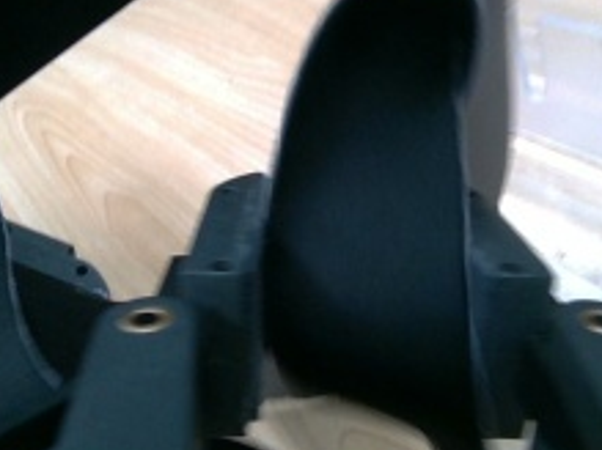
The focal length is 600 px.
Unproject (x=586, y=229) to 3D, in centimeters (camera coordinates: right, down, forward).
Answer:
(10.9, 0.1, 22.9)

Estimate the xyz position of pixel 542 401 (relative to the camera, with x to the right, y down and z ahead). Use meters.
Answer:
(0.029, 0.021, 0.072)

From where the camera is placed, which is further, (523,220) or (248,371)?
(523,220)

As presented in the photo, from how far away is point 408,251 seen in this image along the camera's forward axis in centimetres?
9.3

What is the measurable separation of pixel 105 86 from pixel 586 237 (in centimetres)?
33.4

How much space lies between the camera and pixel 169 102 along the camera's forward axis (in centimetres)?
38.4

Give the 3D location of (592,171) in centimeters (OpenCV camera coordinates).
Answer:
(11.8, -2.2, 24.3)

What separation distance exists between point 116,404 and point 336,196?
0.049 meters

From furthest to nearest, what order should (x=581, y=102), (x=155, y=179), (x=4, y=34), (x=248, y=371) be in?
(x=4, y=34)
(x=155, y=179)
(x=581, y=102)
(x=248, y=371)

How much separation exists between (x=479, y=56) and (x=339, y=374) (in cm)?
5.5

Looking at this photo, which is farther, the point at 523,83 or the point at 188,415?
the point at 523,83

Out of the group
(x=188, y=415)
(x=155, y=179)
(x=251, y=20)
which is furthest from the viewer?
(x=251, y=20)

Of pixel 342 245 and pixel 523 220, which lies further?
pixel 523 220

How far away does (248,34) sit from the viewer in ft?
1.318

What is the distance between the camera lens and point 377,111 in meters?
0.094

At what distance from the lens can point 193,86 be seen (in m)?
0.385

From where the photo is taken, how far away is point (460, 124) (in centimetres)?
9.3

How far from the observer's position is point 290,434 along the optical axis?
21.9 cm

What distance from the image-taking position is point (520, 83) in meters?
0.242

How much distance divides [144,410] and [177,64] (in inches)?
15.00

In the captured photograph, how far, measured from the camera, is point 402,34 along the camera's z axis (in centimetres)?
9.2

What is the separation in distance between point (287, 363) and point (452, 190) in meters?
0.038

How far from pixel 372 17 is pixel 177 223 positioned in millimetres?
234
